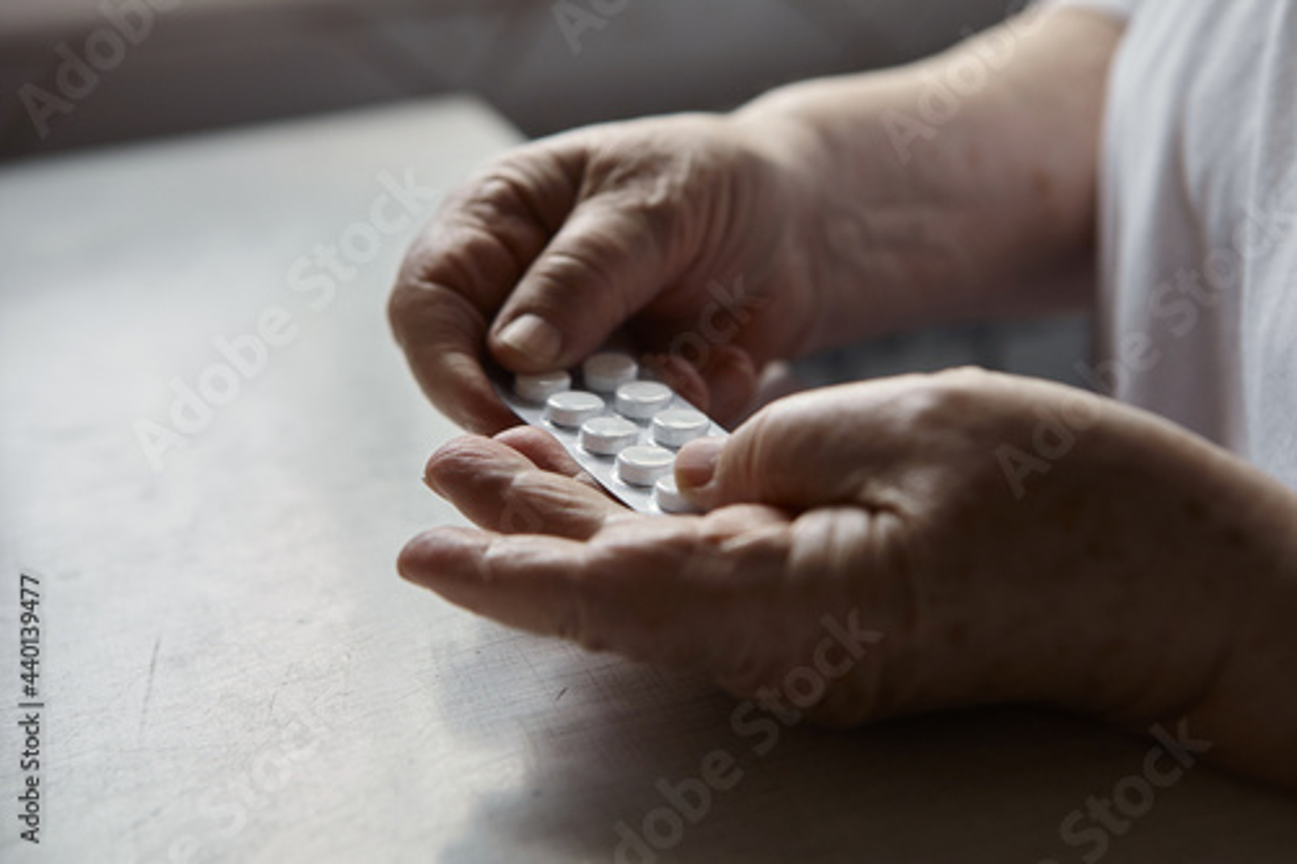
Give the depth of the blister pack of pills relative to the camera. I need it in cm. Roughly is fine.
44 cm

